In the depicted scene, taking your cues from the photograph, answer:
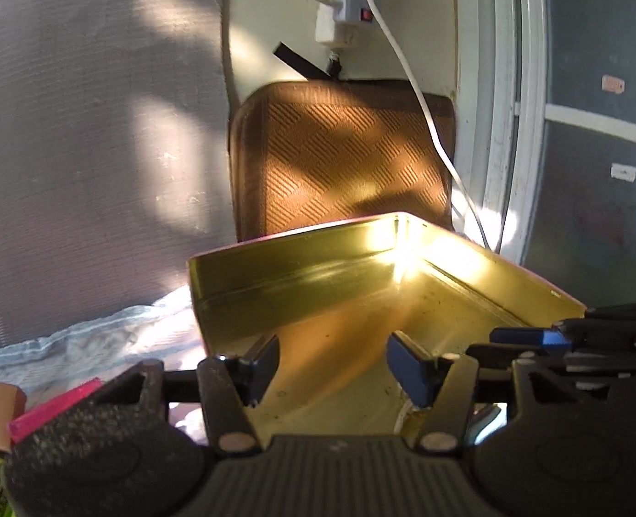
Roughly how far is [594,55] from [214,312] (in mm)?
607

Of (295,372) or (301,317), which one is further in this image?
(301,317)

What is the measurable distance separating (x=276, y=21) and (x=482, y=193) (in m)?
0.448

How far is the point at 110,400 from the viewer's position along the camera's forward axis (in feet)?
0.226

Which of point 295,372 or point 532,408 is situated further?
point 295,372

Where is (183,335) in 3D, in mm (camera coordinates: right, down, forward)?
(-150, 84, 350)

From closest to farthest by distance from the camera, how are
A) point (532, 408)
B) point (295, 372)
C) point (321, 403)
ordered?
point (532, 408), point (321, 403), point (295, 372)

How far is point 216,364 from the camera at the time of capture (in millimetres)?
90

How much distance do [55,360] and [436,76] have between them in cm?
66.6

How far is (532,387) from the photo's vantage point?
80mm

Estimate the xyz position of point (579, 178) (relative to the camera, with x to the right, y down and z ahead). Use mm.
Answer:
(371, -115, 370)

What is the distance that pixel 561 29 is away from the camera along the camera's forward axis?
0.310 m

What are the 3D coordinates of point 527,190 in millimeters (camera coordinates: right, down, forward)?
(321, -105, 445)

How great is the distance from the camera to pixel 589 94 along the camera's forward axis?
0.313 m

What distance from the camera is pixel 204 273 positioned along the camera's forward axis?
0.383m

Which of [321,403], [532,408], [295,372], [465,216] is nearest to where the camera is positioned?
[532,408]

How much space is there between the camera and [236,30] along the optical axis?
0.310 meters

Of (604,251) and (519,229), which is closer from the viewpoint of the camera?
(604,251)

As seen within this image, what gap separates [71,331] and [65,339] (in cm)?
1.2

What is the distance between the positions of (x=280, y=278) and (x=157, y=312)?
0.162 metres

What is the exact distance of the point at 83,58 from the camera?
0.236 m

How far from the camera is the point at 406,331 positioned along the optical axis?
1.140ft

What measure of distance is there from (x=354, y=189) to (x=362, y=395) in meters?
0.270
